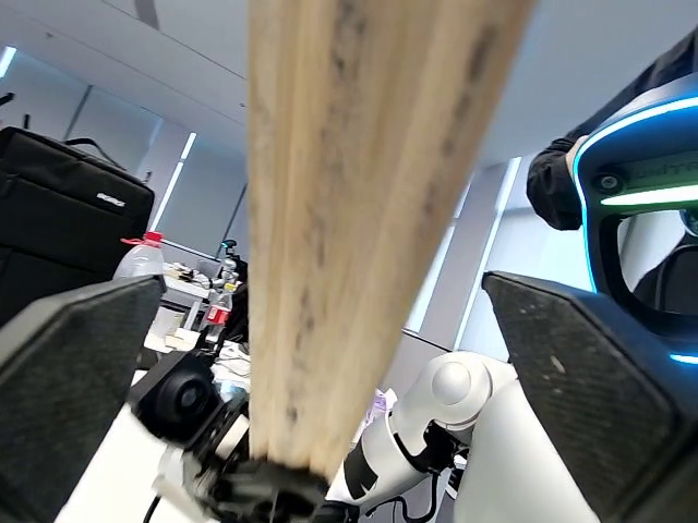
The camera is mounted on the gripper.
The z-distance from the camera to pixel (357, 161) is 2.5 inches.
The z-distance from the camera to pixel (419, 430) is 13.1 inches.
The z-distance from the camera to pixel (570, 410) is 2.4 inches.
